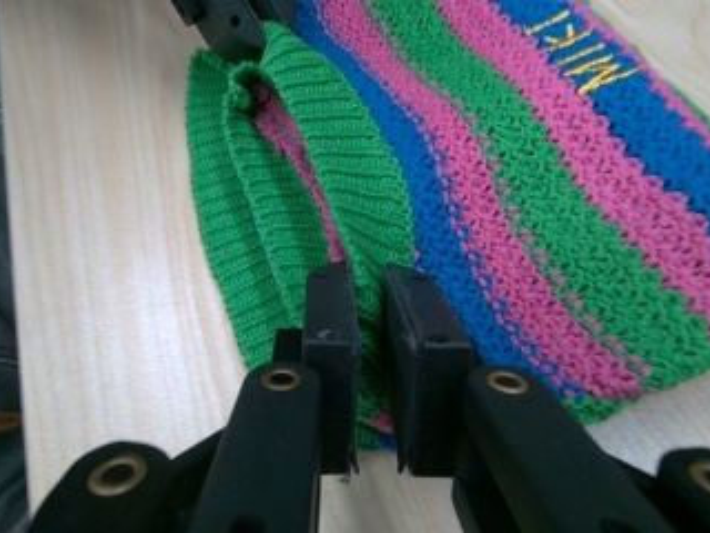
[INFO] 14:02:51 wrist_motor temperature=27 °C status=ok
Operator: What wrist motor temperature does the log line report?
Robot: 27 °C
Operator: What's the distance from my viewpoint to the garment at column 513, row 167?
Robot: The range from the camera to the garment at column 513, row 167 is 4.0 inches.
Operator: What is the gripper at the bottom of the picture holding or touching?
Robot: The green ribbed edge of a striped knit item
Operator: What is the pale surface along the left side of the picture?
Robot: A light wood-grain tabletop
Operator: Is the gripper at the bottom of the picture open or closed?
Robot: Nearly closed
